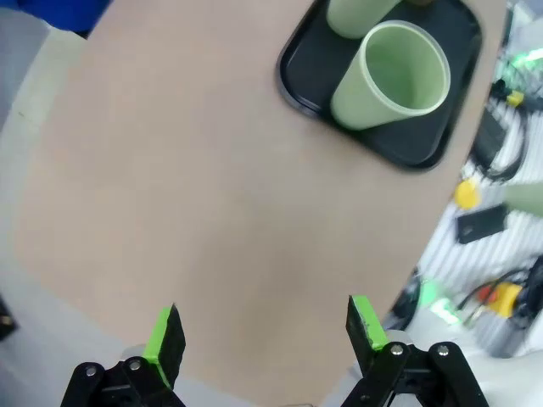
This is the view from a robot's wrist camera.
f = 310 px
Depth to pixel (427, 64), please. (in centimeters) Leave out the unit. 24.6
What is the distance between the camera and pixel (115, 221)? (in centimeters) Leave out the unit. 39.4
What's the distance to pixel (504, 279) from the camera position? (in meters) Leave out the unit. 0.525
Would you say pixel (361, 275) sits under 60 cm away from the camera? Yes.
